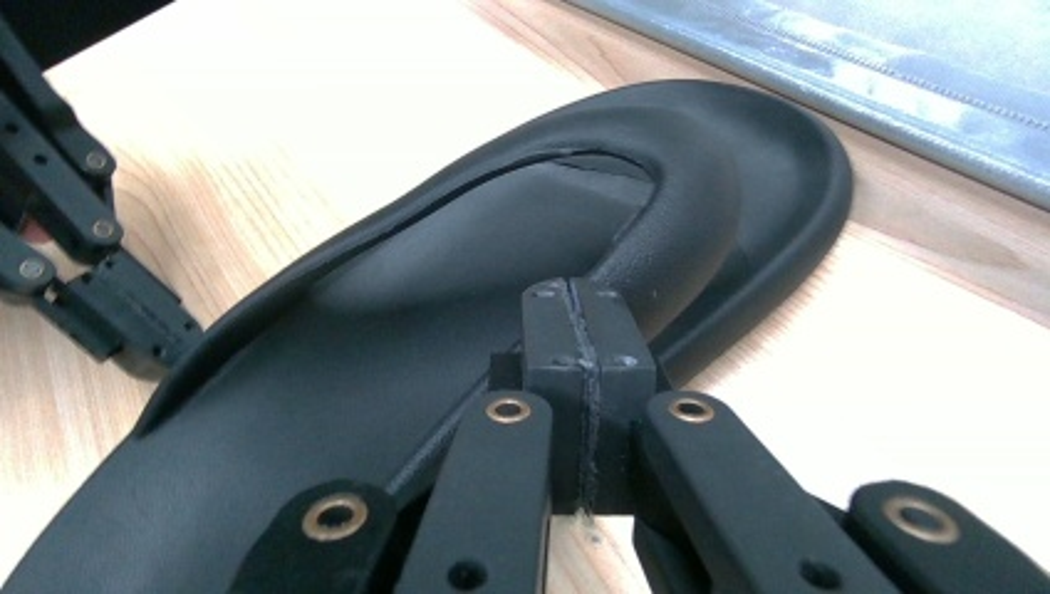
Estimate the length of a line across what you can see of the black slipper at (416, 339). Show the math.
Real size ≈ 24.8 cm
Edge pixels: (71, 501), (835, 143)
Apparent size = √((835 − 71)² + (501 − 143)²) = 844 px
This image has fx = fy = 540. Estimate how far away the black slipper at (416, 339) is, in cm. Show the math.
Distance = focal length × real size / apparent size = 540 × 24.8 / 844 = 15.9 cm
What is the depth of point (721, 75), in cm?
22.3
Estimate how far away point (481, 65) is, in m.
0.261
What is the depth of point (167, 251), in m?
0.234
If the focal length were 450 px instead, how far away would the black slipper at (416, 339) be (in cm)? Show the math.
Distance = focal length × real size / apparent size = 450 × 24.8 / 844 = 13.2 cm
